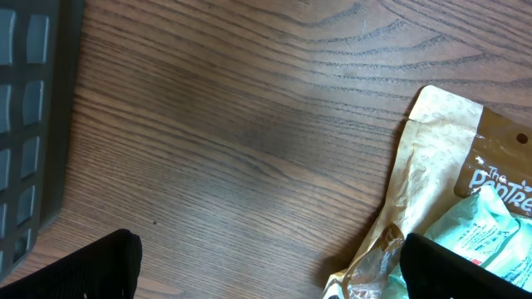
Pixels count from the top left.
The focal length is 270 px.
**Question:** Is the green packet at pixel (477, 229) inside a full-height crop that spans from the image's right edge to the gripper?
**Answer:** Yes

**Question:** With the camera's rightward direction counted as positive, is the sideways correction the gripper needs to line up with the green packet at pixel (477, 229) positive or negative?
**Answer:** Positive

